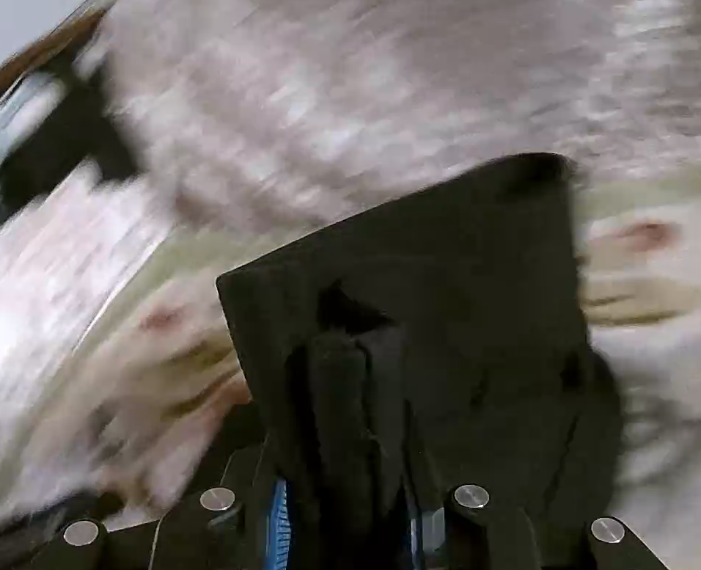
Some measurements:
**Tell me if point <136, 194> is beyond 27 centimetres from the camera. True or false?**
true

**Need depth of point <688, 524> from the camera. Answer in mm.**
approximately 145 millimetres

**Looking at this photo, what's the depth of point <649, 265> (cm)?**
approximately 29.8 centimetres

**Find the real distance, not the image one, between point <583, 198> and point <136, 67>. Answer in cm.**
approximately 63.0 centimetres

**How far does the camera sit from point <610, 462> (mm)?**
approximately 189 millimetres

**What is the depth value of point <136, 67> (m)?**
approximately 0.574 metres

